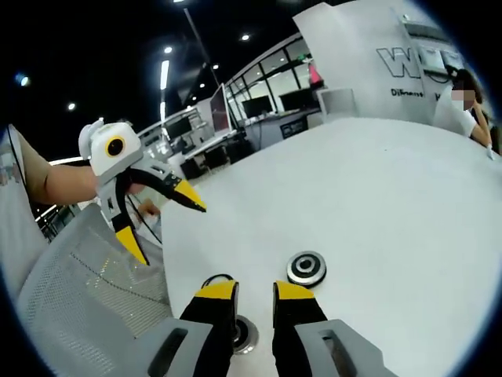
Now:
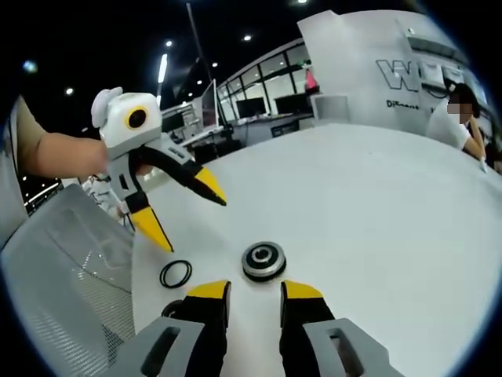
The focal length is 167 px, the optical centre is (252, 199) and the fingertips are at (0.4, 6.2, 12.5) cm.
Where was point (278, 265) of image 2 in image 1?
[320, 274]
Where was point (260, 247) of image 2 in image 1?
[304, 256]
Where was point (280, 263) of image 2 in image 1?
[322, 272]
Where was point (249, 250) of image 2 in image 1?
[293, 259]
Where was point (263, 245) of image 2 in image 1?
[306, 255]
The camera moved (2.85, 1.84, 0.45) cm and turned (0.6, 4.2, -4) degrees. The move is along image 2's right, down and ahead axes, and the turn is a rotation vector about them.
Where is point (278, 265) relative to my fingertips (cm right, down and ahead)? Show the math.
In image 1: (320, 274)
Lens distortion: too large to triangulate
Depth by eye ≈ 14.0 cm
Right of the camera ≈ 2.3 cm
Down from the camera ≈ 5.9 cm
From the fingertips = (right, down, depth) − fingertips = (2.3, 5.9, 14.0) − (0.4, 6.2, 12.5) = (1.9, -0.3, 1.5) cm
Between the fingers? maybe
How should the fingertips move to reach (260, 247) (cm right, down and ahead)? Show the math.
In image 1: (304, 256)
Lens distortion: too large to triangulate
Depth by eye ≈ 16.1 cm
Right of the camera = (x − centre x) × depth ÷ focal length = (260 − 252) × 16.1 ÷ 167 = 0.8 cm
Down from the camera = (y − centre y) × depth ÷ focal length = (247 − 199) × 16.1 ÷ 167 = 4.6 cm
From the fingertips = (right, down, depth) − fingertips = (0.8, 4.6, 16.1) − (0.4, 6.2, 12.5) = (0.4, -1.6, 3.6) cm
Between the fingers? no
